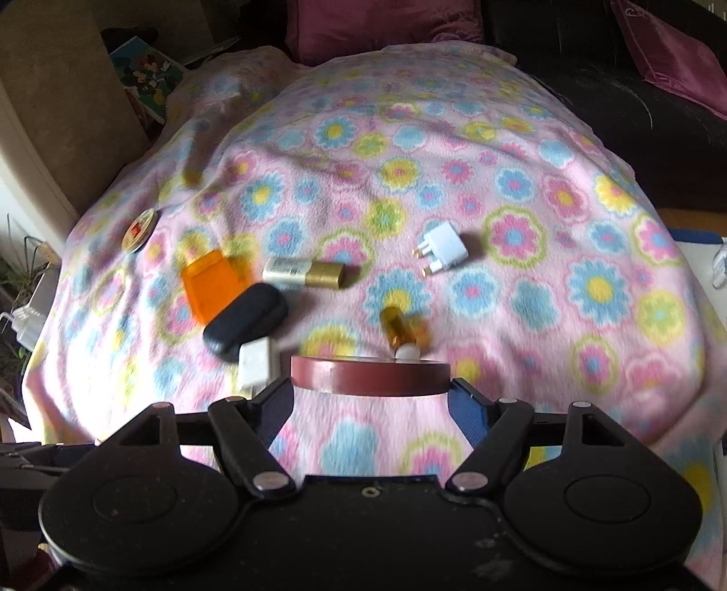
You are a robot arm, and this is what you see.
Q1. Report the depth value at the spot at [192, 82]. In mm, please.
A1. 641

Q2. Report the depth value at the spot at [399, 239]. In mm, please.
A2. 349

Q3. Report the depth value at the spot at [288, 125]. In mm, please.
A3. 475

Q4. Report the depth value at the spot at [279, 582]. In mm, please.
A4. 33

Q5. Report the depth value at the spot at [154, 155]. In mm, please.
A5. 559

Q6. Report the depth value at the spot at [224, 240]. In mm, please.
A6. 378

